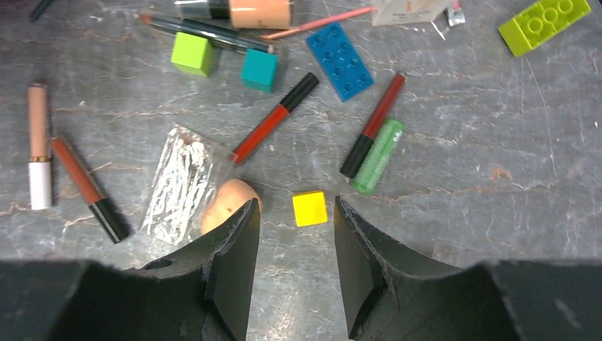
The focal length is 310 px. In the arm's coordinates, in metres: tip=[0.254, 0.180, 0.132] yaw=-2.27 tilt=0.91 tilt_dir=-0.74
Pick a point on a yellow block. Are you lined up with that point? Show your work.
Yellow block: pixel (309, 208)
Where the gripper would land if lowered straight down: (291, 193)
Gap right in the image ~ 0.013 m
Gap up in the image ~ -0.011 m
Image right, in the arm's axes = (cos(yaw), sin(yaw)) = (cos(-2.27), sin(-2.27)) = (-0.644, -0.765)
Image up, in the arm's axes = (-sin(yaw), cos(yaw)) = (0.765, -0.644)
Move = gap right * image right + gap up * image up = 0.013 * (-0.644, -0.765) + (-0.011) * (0.765, -0.644) = (-0.017, -0.003) m
New position = tip + move = (0.254, 0.180) + (-0.017, -0.003) = (0.237, 0.177) m
Length of the move = sqrt((-0.017)**2 + (-0.003)**2) = 0.017 m
Lined up (within 0.02 m)? 0.017 < 0.02, so yes
